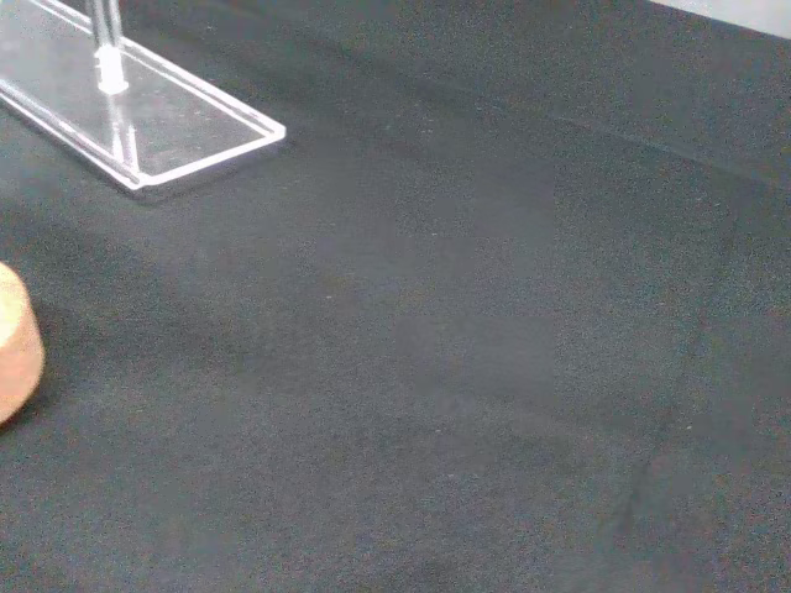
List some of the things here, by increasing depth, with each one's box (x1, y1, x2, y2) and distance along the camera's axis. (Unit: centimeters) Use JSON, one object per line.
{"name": "round wooden object", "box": [0, 263, 44, 424], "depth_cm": 26.2}
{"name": "clear acrylic stand", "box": [0, 0, 286, 190], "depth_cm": 42.3}

